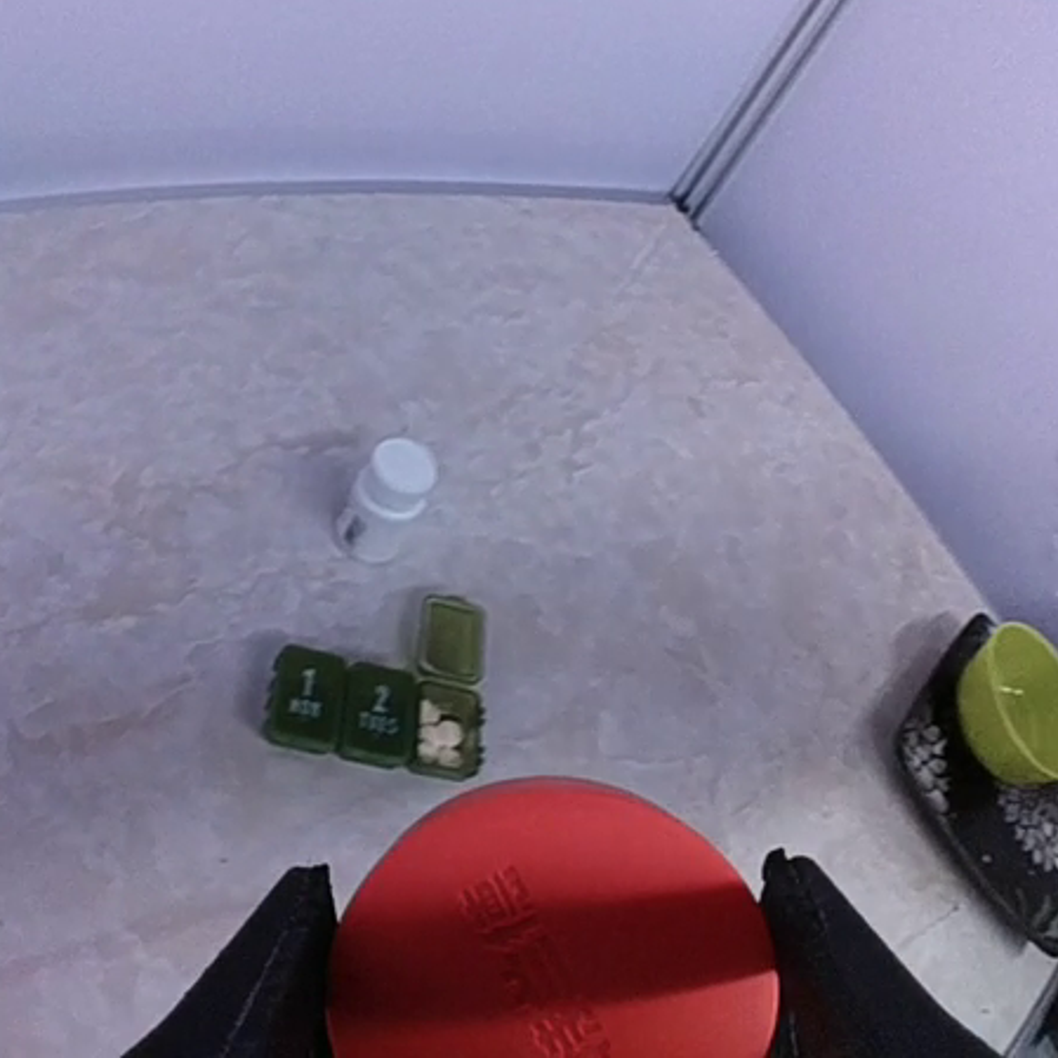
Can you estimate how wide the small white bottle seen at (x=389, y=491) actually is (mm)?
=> approximately 30 millimetres
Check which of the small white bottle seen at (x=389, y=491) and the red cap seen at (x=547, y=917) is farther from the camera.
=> the small white bottle
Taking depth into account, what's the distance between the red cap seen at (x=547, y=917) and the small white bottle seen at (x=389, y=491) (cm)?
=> approximately 27.8 centimetres
